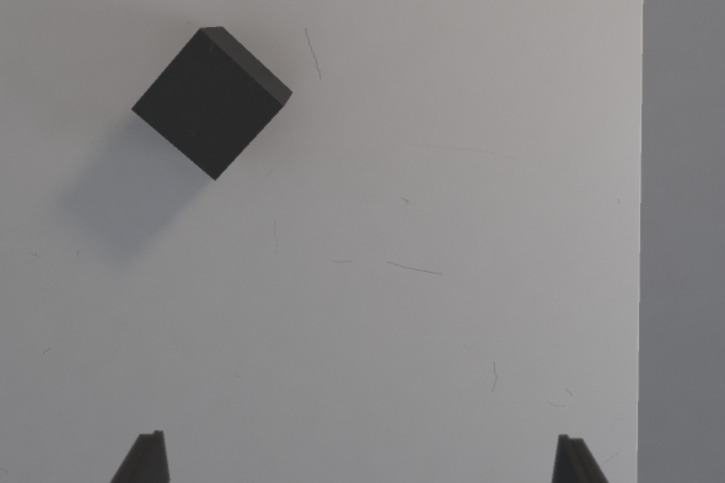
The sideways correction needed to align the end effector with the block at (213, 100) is 72 mm to the left.
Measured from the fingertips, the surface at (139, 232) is 275 mm away.
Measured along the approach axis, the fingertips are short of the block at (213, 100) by 186 mm.
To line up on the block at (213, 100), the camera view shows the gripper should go up.
